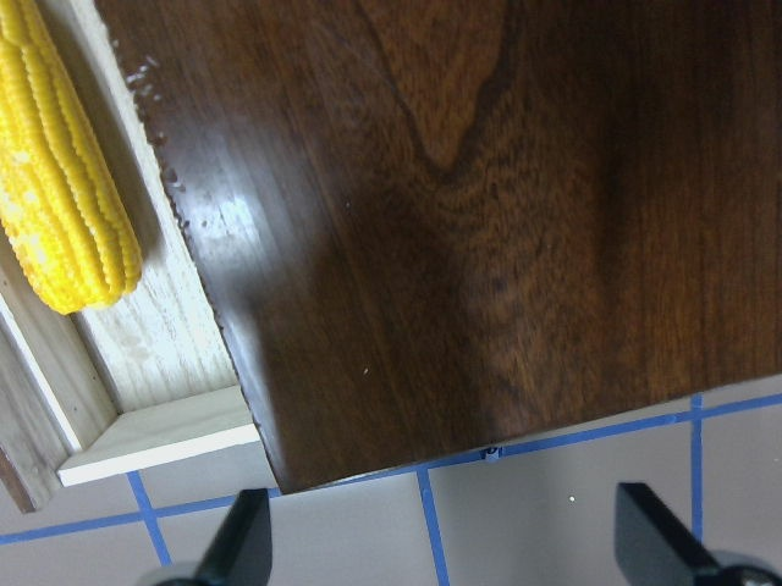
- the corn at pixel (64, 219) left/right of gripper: Left.
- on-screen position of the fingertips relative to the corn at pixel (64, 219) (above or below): Below.
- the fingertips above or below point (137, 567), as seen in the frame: Above.
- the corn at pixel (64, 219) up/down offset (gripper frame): 8.0 centimetres up.
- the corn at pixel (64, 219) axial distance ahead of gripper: 9.7 centimetres.
